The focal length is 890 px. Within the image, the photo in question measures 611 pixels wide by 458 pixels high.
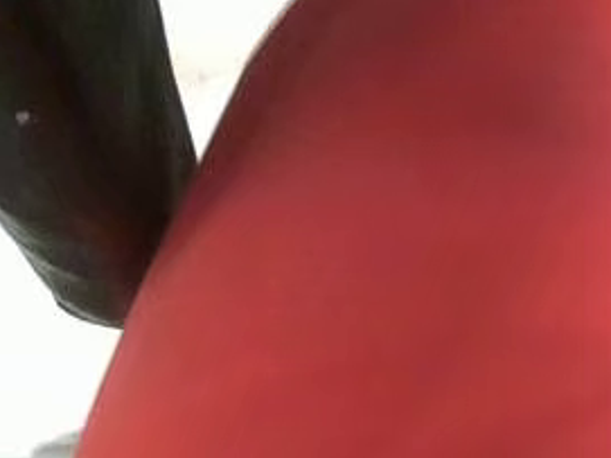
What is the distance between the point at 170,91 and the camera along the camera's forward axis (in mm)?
74

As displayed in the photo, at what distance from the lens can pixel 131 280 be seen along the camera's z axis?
81 millimetres

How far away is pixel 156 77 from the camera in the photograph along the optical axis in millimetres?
71

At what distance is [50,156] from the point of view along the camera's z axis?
2.58 inches

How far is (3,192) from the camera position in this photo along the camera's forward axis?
0.226 ft

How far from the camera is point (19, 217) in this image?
71 millimetres
